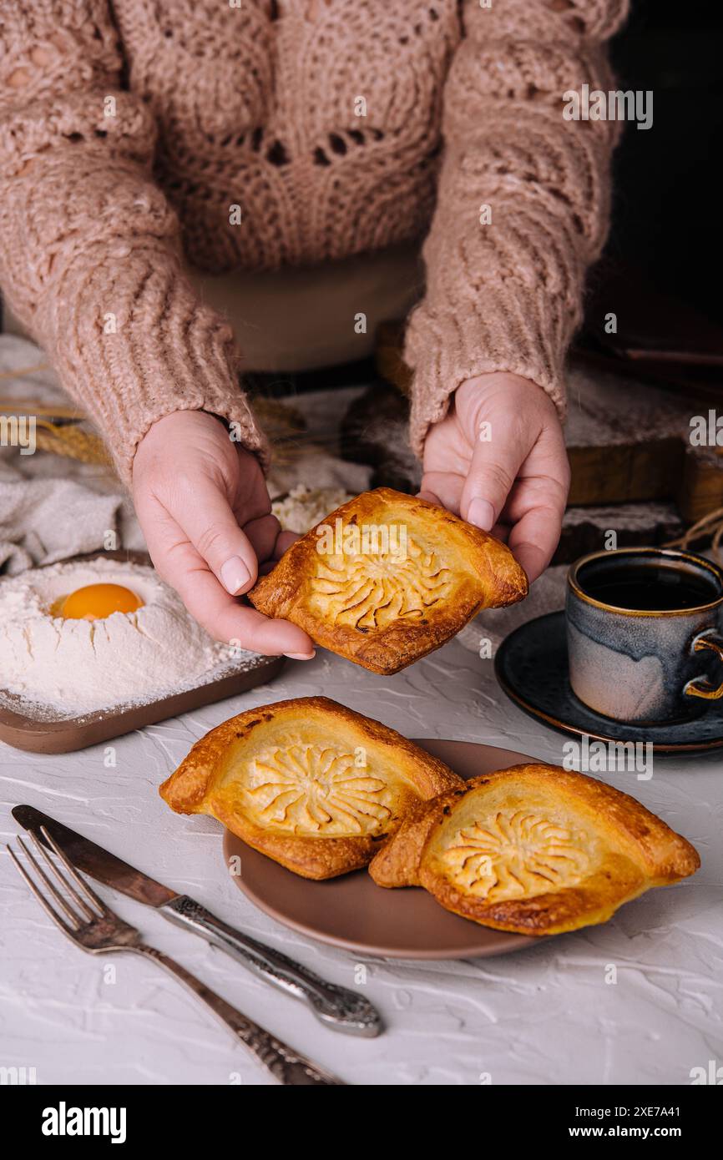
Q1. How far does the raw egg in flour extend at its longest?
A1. ~2 inches.

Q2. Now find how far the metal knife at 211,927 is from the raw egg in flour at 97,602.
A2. ~11 inches.

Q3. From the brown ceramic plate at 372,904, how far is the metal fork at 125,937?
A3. ~4 inches.

